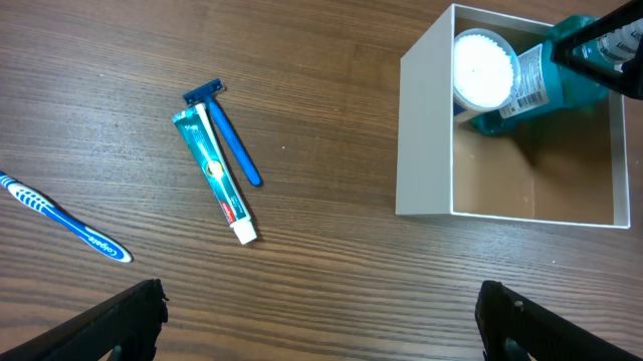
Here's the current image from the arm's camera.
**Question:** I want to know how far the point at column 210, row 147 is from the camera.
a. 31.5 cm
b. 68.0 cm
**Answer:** a

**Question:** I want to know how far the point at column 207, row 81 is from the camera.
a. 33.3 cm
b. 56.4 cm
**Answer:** a

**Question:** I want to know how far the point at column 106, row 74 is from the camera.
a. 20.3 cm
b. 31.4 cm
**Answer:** b

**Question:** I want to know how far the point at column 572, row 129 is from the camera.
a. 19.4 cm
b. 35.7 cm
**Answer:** b

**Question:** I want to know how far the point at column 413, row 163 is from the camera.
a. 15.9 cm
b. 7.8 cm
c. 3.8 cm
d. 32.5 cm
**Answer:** d

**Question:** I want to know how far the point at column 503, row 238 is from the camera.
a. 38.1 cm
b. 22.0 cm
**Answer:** a

